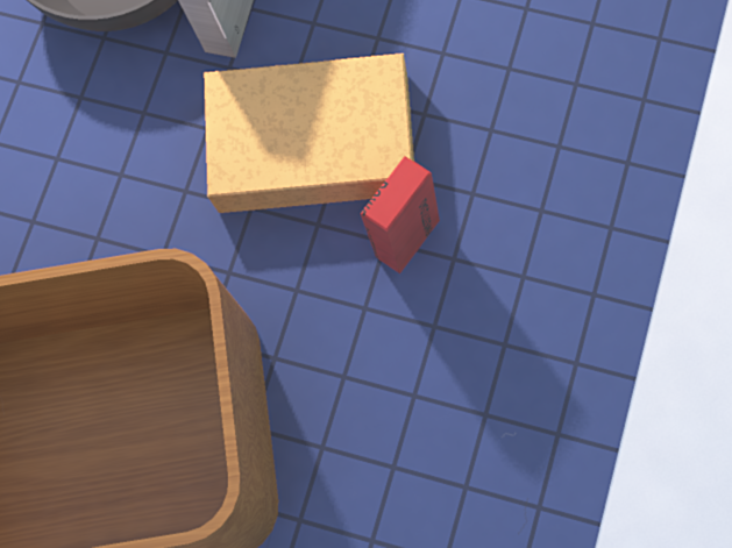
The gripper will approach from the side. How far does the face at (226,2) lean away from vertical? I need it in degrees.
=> 0°
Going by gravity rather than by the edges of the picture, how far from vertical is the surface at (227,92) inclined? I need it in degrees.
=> 90°
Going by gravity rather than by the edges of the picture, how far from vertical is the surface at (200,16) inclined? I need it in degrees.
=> 0°
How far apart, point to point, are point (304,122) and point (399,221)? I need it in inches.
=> 3 inches
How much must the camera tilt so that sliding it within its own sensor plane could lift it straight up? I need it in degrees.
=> 72°
